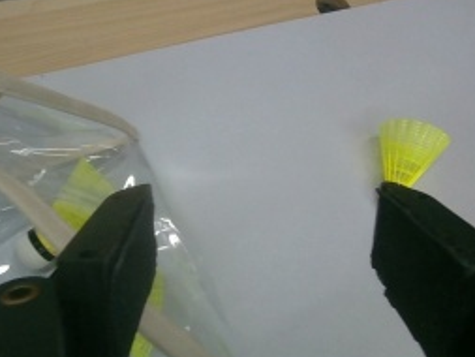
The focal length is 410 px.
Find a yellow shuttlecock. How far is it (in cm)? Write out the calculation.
Position in the image: (413, 141)
Endpoints: (382, 152), (440, 152)
Size in pixels = 440 - 382 = 58 px
Actual size ~ 5.1 cm
Depth = focal length * actual size / size in pixels = 410 * 5.1 / 58 = 36.1 cm
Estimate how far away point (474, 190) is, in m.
0.429
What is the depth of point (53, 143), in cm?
31.8
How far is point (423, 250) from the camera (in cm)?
7.9
